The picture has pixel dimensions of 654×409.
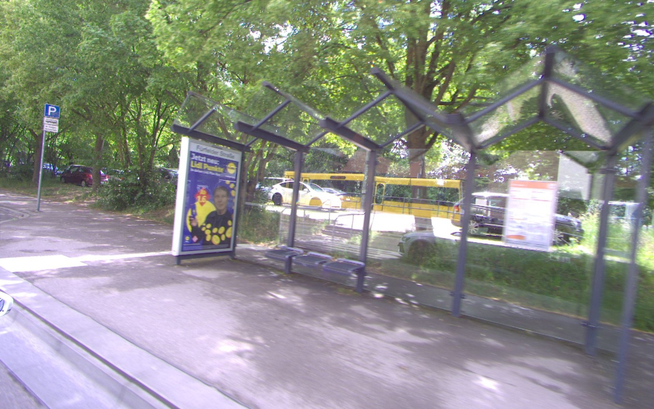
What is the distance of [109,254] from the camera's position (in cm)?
633

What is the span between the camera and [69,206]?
15.3 meters

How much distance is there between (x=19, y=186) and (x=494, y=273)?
27.2m

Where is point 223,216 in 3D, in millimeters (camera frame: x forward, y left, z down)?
(6681, 2087, 65)

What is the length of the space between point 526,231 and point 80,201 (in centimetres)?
1915

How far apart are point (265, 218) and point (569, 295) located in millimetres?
9268

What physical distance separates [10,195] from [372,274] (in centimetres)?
2026

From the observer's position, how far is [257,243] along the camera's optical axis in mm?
9715

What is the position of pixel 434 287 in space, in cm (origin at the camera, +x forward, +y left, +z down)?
(668, -211, 141)

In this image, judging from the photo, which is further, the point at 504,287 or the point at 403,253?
the point at 403,253

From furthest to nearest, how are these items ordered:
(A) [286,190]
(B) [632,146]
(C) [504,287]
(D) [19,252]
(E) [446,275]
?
(A) [286,190] → (E) [446,275] → (C) [504,287] → (D) [19,252] → (B) [632,146]

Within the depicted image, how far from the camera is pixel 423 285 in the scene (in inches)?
266

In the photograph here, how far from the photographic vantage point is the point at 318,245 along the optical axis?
9501 millimetres

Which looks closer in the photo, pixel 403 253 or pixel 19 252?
pixel 19 252

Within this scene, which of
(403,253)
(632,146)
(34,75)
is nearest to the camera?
(632,146)

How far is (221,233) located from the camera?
6649 mm

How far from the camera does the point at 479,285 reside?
704 cm

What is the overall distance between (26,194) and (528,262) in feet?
80.2

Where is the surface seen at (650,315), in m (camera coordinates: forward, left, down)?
(5.50, -5.26, 1.60)

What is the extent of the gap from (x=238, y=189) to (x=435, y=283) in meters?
4.47

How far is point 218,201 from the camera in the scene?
651cm

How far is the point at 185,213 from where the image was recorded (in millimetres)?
5925

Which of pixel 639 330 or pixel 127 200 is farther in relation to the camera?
pixel 127 200
